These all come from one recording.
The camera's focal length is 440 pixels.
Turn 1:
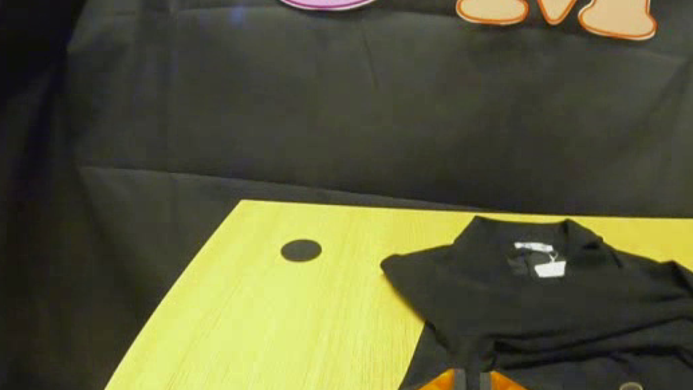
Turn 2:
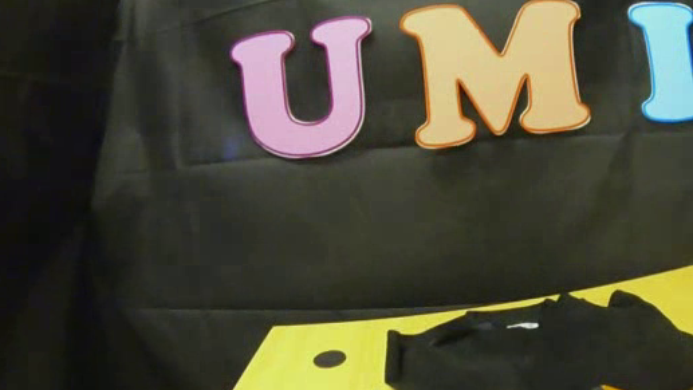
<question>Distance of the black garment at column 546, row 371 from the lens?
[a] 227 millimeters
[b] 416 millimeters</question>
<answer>b</answer>
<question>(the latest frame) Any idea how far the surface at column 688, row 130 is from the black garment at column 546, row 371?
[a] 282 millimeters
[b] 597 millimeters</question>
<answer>b</answer>
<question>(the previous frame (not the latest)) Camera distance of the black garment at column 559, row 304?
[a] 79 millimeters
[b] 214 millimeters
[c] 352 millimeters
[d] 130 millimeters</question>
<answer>c</answer>
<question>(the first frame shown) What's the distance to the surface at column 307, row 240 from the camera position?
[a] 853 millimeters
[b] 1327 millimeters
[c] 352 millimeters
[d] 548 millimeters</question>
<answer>d</answer>
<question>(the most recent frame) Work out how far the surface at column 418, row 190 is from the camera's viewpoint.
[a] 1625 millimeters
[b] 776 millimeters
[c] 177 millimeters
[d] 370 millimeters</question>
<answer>b</answer>
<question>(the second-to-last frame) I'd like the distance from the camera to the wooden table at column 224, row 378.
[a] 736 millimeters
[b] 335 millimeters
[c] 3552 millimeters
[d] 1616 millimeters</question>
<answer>b</answer>
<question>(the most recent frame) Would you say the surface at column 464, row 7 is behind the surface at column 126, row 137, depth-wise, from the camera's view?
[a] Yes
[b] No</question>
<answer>b</answer>
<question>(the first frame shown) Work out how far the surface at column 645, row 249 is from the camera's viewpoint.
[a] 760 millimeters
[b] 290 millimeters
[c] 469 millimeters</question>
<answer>c</answer>
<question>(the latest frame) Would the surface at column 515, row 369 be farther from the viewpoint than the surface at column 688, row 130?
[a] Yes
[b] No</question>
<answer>b</answer>
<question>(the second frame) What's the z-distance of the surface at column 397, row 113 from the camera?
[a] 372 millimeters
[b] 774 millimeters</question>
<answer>b</answer>
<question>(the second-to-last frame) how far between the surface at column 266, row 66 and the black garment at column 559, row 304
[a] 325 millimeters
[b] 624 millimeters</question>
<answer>b</answer>
